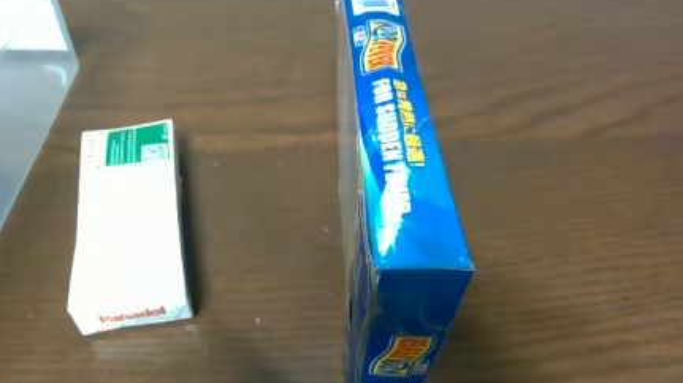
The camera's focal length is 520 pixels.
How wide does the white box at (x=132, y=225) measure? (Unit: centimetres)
approximately 4.9 centimetres

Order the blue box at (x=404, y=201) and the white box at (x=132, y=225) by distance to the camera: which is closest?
the blue box

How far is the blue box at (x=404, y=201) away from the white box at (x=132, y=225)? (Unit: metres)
approximately 0.146 metres

